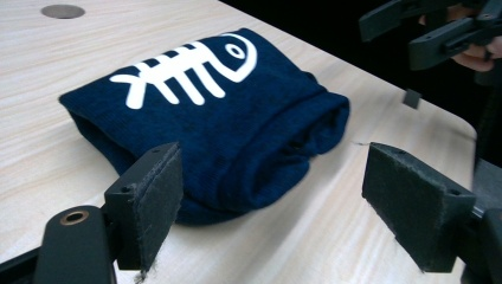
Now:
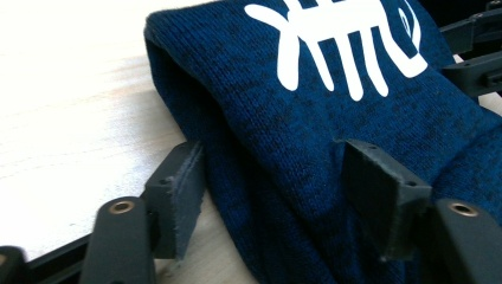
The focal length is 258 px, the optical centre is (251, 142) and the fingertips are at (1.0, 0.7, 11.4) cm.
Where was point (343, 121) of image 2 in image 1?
[191, 117]
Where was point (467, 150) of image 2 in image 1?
[281, 112]
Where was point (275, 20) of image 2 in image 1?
[129, 79]
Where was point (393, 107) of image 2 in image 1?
[229, 101]
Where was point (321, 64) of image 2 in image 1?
[166, 92]
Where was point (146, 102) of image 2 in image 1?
[79, 145]
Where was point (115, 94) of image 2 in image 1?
[60, 145]
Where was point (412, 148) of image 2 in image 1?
[242, 120]
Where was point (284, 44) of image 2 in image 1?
[134, 89]
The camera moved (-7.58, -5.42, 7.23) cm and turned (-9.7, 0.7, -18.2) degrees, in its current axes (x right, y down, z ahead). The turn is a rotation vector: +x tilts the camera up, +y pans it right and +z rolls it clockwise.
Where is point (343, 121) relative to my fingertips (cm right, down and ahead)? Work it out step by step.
Match in image 1: (191, 117)
Lens distortion: small
With the camera's turn undone = (191, 117) rotated by (9.7, -0.7, 18.2) degrees = (204, 53)
Shift in x = 204 - 343 = -139 px
Pixels from centre = 204 - 251 = -47 px
Depth = (focal length * move right - pixels from centre * move ahead) / shift = (258 * (-7.58) - (-47) * 7.23) / (-139) = (-1955.64 - (-339.81)) / (-139) = -1615.83 / (-139) = 11.6 cm
Right of the camera = (x - centre x) * depth / focal length = (343 - 251) * 11.6 / 258 = 4.1 cm
Down from the camera = (y - centre y) * depth / focal length = (121 - 142) * 11.6 / 258 = -0.9 cm
Offset = (right, down, depth) - fingertips = (4.1, -0.9, 11.6) - (1.0, 0.7, 11.4) = (3.1, -1.6, 0.2) cm
If I closed now, would that point be between the fingertips? maybe
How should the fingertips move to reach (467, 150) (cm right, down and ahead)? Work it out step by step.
Match in image 1: (281, 112)
Lens distortion: small
With the camera's turn undone = (281, 112) rotated by (9.7, -0.7, 18.2) degrees = (294, 78)
Shift in x = 294 - 467 = -173 px
Pixels from centre = 294 - 251 = 43 px
Depth = (focal length * move right - pixels from centre * move ahead) / shift = (258 * (-7.58) - 43 * 7.23) / (-173) = (-1955.64 - 310.89) / (-173) = -2266.53 / (-173) = 13.1 cm
Right of the camera = (x - centre x) * depth / focal length = (467 - 251) * 13.1 / 258 = 11.0 cm
Down from the camera = (y - centre y) * depth / focal length = (150 - 142) * 13.1 / 258 = 0.4 cm
Offset = (right, down, depth) - fingertips = (11.0, 0.4, 13.1) - (1.0, 0.7, 11.4) = (10.0, -0.3, 1.7) cm
If I closed now, would that point be between the fingertips? no
